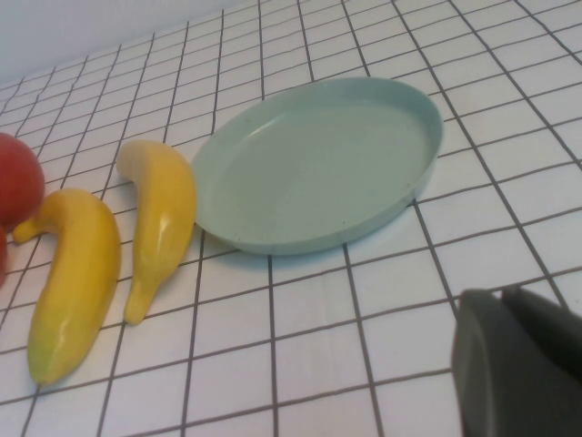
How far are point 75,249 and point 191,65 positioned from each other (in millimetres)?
367

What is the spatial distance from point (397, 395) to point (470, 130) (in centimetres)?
22.1

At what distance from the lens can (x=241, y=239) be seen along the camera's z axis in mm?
356

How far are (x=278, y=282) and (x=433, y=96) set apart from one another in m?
0.22

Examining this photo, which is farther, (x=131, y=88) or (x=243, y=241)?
(x=131, y=88)

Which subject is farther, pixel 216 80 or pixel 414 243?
pixel 216 80

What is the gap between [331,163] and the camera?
1.375 feet

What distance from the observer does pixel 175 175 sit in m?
0.38

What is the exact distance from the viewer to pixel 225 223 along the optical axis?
0.40 metres

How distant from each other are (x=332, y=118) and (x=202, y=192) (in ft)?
0.42

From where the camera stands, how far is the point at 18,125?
0.68 meters

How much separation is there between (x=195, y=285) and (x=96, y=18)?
56.9 cm

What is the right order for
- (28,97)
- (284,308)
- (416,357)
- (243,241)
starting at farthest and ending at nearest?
(28,97), (243,241), (284,308), (416,357)

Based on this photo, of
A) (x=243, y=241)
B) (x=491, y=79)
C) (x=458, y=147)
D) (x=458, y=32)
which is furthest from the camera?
(x=458, y=32)

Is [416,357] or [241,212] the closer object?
[416,357]

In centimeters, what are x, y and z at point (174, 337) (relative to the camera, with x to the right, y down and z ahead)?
(-7.0, 6.5, 33.5)

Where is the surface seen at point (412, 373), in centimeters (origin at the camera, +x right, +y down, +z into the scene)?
(6.0, 7.0, 27.0)

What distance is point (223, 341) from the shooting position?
0.32 meters

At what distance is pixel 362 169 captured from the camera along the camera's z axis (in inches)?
15.77

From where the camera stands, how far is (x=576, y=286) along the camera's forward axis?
0.28 m

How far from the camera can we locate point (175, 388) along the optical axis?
1.005ft

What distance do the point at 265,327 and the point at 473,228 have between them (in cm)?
13.6

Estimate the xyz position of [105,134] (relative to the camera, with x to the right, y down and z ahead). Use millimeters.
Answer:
(-195, -102, 588)
